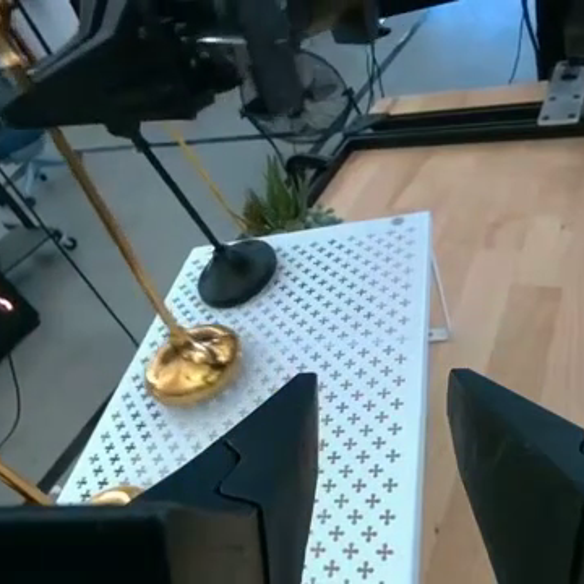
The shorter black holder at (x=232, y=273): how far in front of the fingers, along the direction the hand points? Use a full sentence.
Ignoring sideways offset, the shorter black holder at (x=232, y=273) is ahead of the fingertips along the tool axis by 29.7 cm.
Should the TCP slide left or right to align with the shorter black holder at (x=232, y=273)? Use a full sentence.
The shorter black holder at (x=232, y=273) lies to the gripper's left.
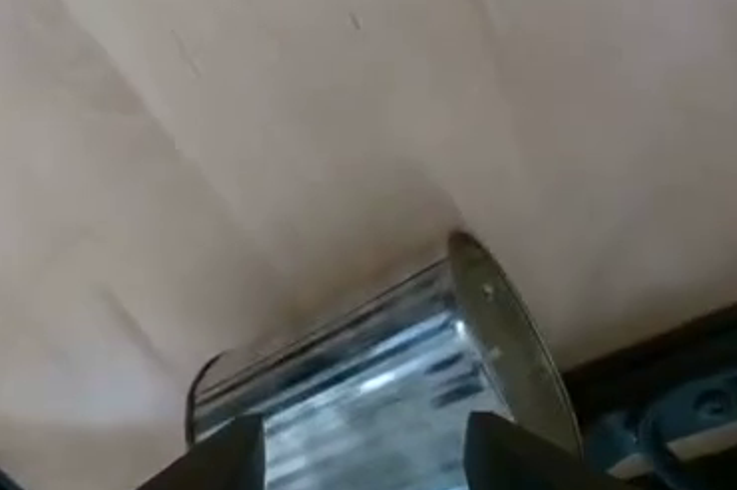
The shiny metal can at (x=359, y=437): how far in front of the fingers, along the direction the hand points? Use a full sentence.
Ignoring sideways offset, the shiny metal can at (x=359, y=437) is ahead of the fingertips along the tool axis by 4.9 cm.
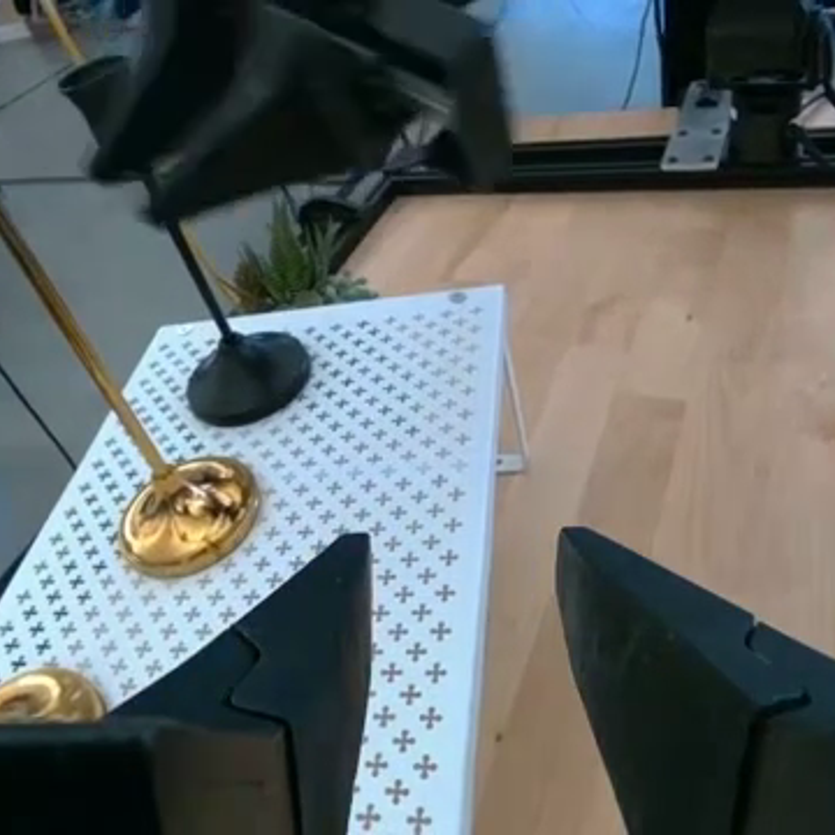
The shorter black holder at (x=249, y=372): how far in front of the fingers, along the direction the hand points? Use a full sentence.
Ignoring sideways offset, the shorter black holder at (x=249, y=372) is ahead of the fingertips along the tool axis by 28.4 cm.
